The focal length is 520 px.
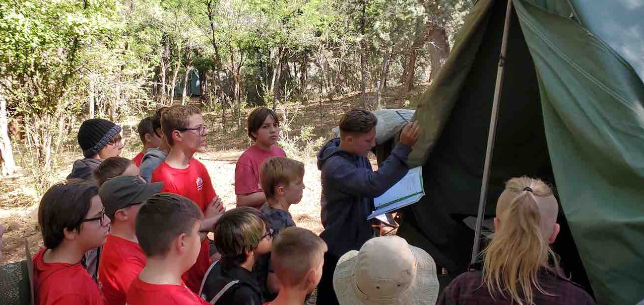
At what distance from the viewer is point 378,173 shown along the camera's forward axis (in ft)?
10.0

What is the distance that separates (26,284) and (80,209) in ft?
1.15

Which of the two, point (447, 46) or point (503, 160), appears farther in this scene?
point (447, 46)

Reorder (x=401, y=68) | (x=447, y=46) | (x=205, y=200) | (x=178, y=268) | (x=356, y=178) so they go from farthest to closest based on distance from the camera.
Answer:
1. (x=401, y=68)
2. (x=447, y=46)
3. (x=205, y=200)
4. (x=356, y=178)
5. (x=178, y=268)

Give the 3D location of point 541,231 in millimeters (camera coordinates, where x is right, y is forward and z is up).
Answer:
(791, 1883, -285)

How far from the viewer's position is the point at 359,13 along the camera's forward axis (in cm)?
1600

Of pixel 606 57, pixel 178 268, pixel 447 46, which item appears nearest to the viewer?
pixel 178 268

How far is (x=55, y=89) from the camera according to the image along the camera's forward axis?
7.94m

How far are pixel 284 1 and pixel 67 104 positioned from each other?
338 inches

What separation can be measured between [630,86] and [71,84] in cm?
778

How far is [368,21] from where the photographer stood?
16102 millimetres

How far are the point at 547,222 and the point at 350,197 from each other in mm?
1504

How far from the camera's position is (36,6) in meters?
7.04

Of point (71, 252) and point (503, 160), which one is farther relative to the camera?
point (503, 160)

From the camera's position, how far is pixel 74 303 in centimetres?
205

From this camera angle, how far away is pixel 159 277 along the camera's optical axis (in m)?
2.03

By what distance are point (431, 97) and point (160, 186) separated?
1.88 m

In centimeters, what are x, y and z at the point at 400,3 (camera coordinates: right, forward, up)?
(211, 1413, 397)

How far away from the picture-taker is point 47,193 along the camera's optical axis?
226 cm

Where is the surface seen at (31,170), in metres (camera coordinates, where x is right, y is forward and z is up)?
(-4.46, 8.06, -0.27)

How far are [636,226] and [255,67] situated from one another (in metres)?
21.7

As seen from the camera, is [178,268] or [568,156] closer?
[178,268]

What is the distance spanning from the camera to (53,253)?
7.25ft
